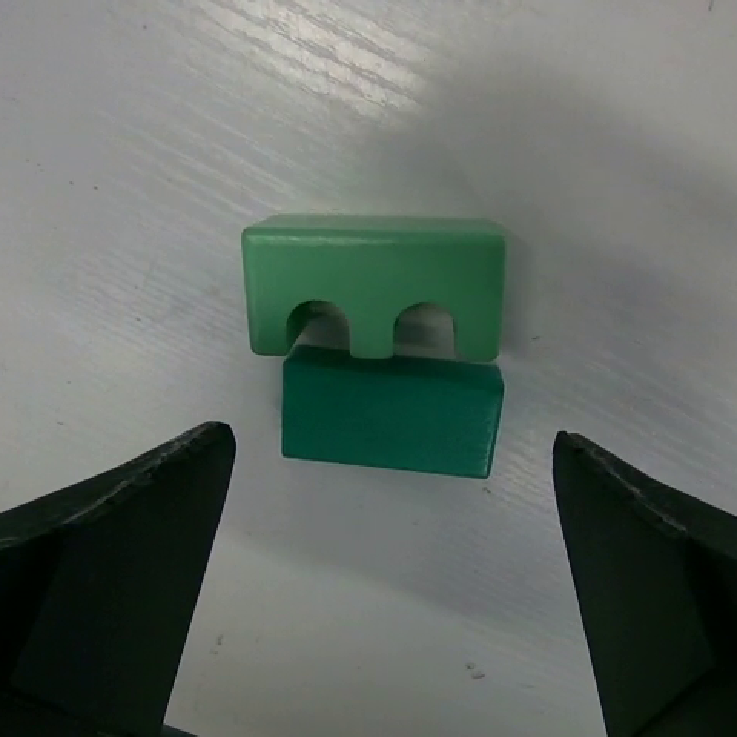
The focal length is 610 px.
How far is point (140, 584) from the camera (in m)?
0.10
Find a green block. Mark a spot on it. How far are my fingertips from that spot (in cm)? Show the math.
Where the fingertips would meet: at (388, 441), depth ≈ 14.9 cm
Green block: at (404, 413), depth ≈ 16.4 cm
Ahead = object depth - fingertip depth = 16.4 - 14.9 = 1.5 cm
Right of the fingertips ≈ 0.4 cm
Down from the fingertips ≈ -0.6 cm
Straight-line distance = sqrt(ahead^2 + right^2 + down^2) = sqrt(1.5^2 + 0.4^2 + (-0.6)^2) = 1.7 cm
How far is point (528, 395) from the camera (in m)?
0.18
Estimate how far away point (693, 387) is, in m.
0.17
